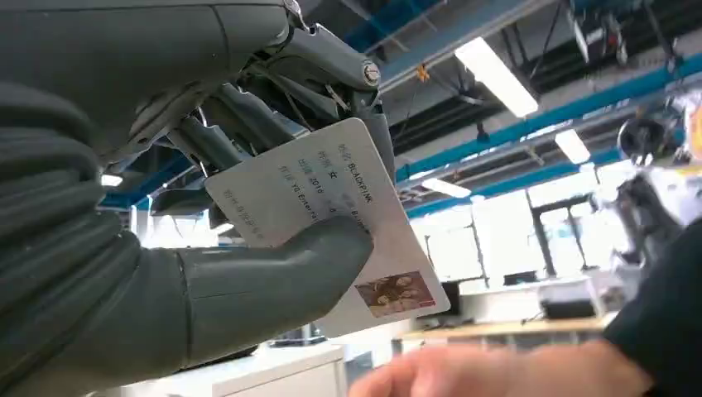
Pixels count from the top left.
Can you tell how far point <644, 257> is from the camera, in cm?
149.4
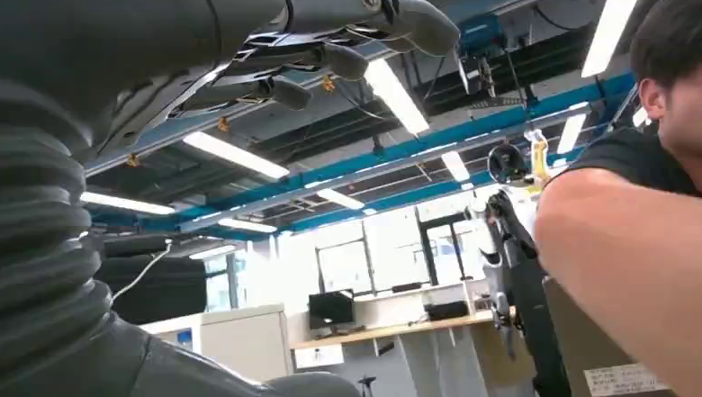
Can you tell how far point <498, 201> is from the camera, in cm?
211.1
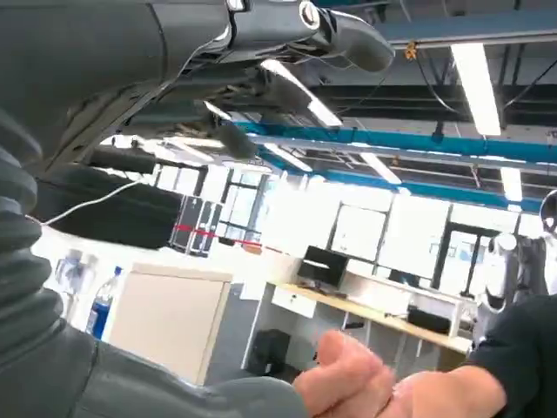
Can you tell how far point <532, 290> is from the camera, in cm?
170.0
